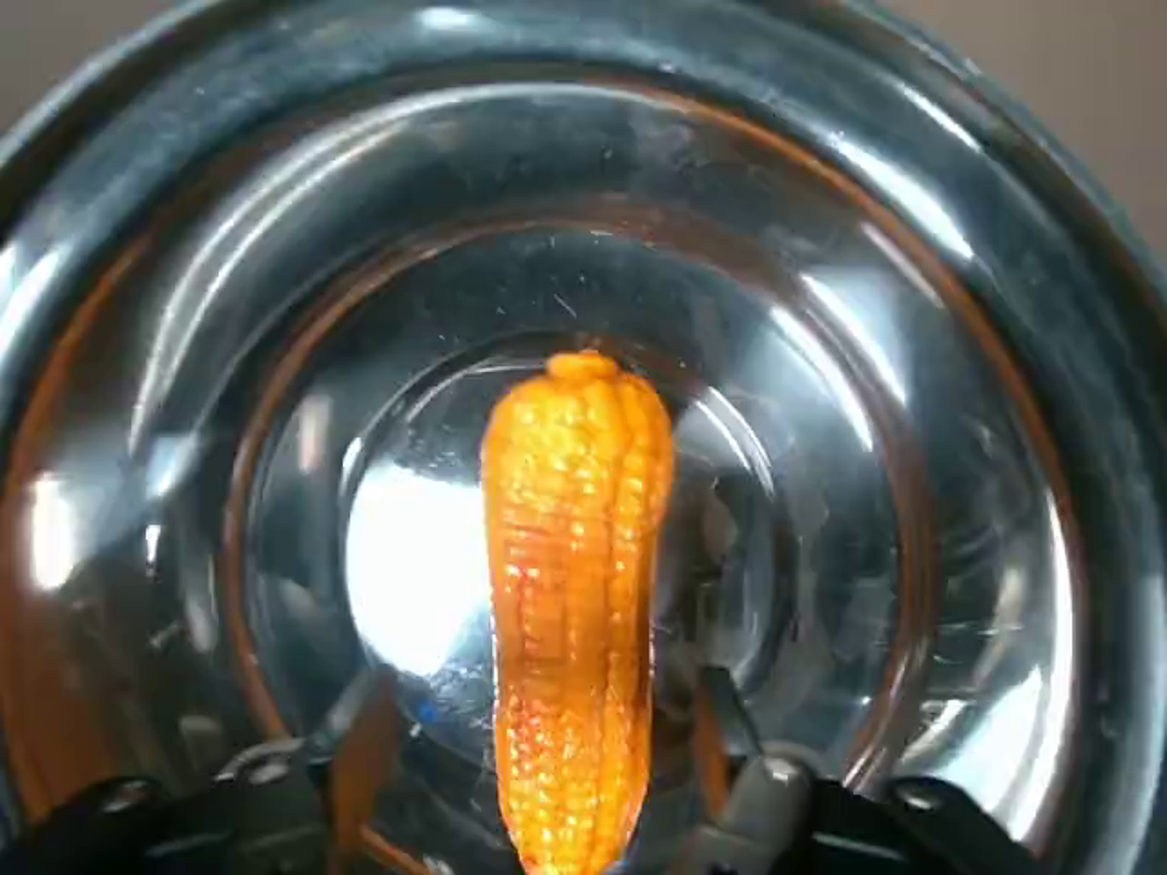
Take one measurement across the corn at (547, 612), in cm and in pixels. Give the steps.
Physical size: about 3.5 cm
Opposite edges: (491, 612), (650, 612)
Size in pixels = 650 - 491 = 159 px
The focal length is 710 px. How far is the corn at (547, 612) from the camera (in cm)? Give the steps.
Distance = focal length * physical size / size in pixels = 710 * 3.5 / 159 = 15.6 cm
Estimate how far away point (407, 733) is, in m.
0.20
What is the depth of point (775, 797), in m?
0.10
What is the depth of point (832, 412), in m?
0.22
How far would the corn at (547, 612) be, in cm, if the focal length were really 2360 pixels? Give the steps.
Distance = focal length * physical size / size in pixels = 2360 * 3.5 / 159 = 51.9 cm
